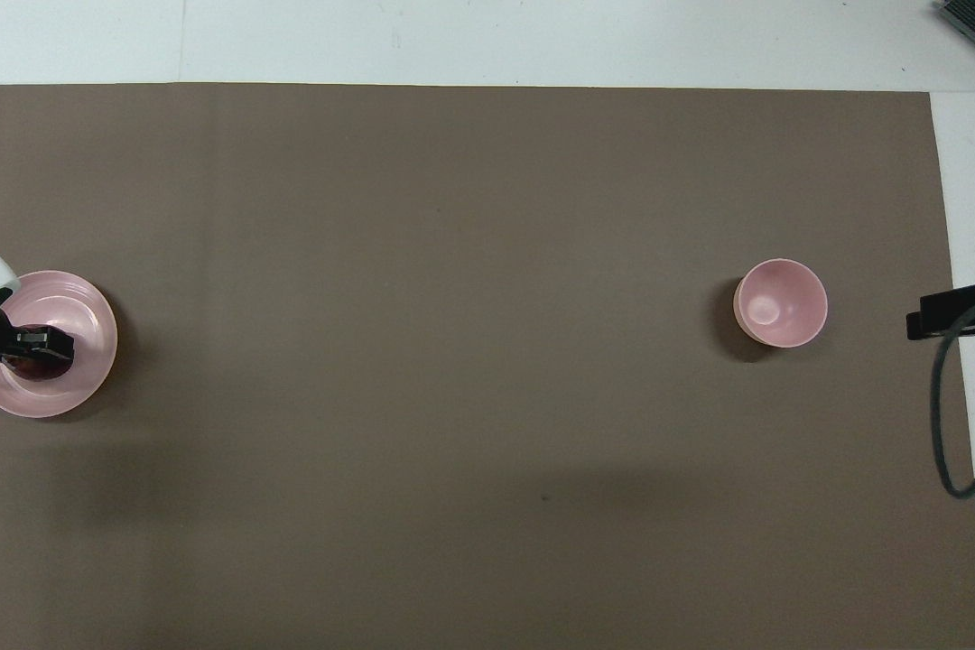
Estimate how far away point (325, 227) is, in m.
0.896
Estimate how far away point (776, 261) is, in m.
0.860
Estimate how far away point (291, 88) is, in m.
0.928
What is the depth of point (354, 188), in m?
0.907
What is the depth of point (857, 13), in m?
0.964
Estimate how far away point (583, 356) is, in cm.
87.9
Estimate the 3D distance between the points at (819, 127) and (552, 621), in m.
0.815
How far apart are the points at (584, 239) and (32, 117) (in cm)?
84.1
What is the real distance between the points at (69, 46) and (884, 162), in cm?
123.9
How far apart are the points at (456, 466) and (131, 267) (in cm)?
54.1
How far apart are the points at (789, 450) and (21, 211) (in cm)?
114.4
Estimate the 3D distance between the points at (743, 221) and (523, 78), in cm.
38.8
